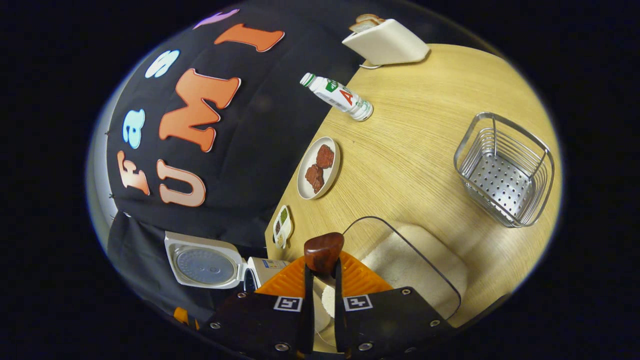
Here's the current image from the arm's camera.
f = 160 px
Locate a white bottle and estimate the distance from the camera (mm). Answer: column 340, row 97, 306 millimetres
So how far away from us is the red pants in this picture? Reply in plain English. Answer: No red pants in view, so I can't say.
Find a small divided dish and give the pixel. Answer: column 282, row 226
